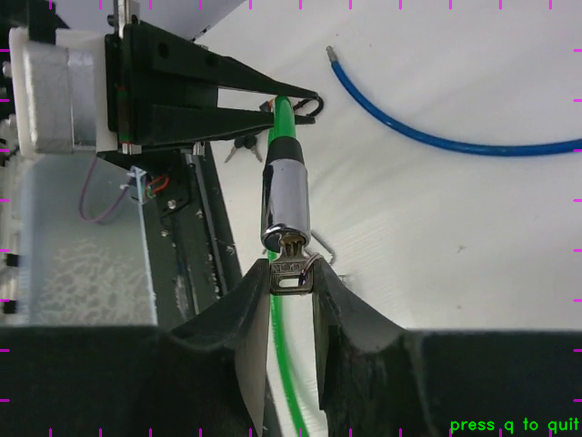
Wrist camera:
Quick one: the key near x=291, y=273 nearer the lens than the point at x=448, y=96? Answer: Yes.
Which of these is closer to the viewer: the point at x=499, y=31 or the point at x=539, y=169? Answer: point at x=539, y=169
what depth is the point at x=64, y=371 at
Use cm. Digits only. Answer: 3.2
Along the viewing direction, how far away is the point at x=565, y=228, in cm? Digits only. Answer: 33.3
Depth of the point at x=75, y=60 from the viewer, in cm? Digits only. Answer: 13.9
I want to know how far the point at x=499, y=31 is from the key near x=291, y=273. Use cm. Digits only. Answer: 43.7
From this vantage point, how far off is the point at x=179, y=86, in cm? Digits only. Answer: 21.3
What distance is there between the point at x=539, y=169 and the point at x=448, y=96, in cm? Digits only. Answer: 13.2
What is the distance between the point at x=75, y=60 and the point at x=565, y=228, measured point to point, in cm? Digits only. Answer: 40.0
